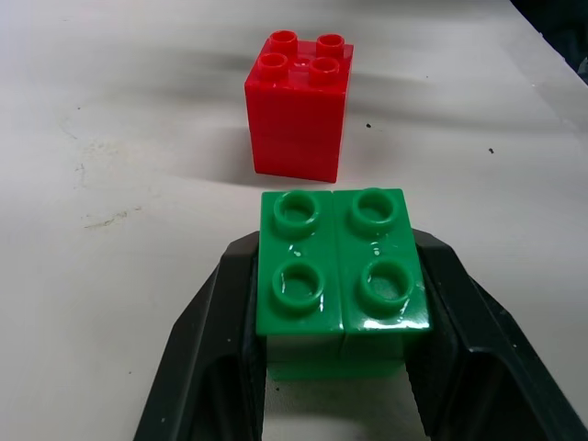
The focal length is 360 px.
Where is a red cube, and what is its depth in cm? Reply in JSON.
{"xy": [297, 82], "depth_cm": 11.1}
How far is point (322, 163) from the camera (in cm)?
12.8
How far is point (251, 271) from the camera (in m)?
0.074
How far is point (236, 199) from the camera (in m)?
0.130
